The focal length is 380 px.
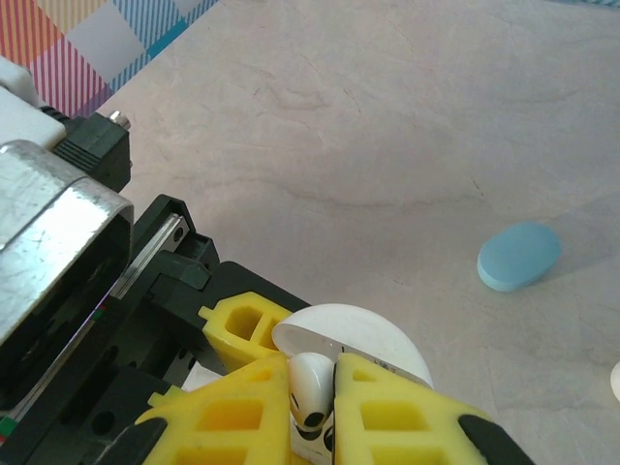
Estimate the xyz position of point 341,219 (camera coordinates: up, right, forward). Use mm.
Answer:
(14, 34, 361)

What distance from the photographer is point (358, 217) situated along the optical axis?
357 millimetres

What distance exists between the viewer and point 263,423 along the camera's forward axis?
0.202 feet

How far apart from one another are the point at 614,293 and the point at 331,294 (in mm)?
208

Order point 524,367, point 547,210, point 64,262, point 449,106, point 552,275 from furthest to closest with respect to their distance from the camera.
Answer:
point 449,106 → point 547,210 → point 552,275 → point 524,367 → point 64,262

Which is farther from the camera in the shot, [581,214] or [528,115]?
[528,115]

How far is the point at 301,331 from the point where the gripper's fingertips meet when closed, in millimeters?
15

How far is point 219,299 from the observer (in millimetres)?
123

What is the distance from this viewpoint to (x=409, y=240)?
0.332 meters

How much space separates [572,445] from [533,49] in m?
0.371

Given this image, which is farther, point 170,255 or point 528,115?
point 528,115

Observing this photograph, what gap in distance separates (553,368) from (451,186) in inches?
6.52

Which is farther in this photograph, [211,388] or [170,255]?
[170,255]

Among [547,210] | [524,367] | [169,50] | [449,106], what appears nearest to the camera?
[524,367]

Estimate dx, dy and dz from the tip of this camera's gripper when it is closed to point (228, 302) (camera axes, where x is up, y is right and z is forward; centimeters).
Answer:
(1.3, -2.6, 3.0)

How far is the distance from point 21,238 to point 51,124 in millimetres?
30

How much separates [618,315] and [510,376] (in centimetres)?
8.7

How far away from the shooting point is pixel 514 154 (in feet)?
1.131

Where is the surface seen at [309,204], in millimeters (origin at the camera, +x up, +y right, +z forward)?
(29, 4, 378)

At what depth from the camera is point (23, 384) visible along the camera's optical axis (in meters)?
0.094

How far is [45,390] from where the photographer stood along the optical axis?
10.1cm

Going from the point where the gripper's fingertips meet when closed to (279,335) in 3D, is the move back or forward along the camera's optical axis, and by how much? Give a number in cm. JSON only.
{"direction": "forward", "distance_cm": 1.8}

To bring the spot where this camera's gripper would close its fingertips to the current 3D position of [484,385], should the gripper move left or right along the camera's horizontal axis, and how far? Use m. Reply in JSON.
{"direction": "right", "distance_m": 0.125}

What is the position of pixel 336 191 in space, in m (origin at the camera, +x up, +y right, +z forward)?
(0.042, 0.031, 0.378)

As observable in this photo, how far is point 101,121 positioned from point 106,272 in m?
0.035

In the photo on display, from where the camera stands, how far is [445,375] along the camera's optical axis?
276mm

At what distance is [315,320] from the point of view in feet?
0.344
